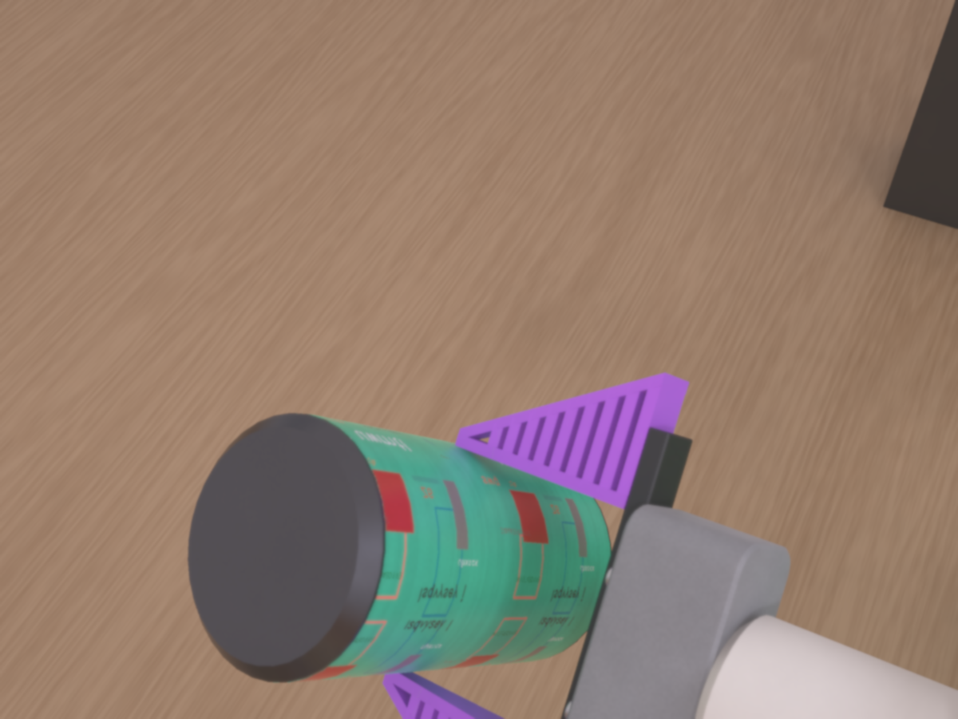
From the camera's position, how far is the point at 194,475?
1.677 m

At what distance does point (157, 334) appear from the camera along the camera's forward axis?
1858 millimetres

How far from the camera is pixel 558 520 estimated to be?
32.4cm

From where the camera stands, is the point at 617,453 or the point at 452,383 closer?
the point at 617,453

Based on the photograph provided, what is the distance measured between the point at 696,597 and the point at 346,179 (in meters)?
1.902

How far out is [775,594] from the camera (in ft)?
0.883

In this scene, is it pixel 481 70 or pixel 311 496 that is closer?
pixel 311 496

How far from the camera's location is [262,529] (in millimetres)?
272

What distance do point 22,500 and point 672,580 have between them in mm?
1592

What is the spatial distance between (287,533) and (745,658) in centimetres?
11.1

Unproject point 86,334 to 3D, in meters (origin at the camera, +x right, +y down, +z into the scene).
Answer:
(-0.665, -0.043, 1.863)

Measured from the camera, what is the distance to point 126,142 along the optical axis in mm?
2173

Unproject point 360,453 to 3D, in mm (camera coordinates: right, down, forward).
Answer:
(-28, 22, 263)

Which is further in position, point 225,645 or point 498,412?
point 498,412

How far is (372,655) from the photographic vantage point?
26.7 cm

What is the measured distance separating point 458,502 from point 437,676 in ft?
4.082

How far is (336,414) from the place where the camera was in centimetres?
174.2
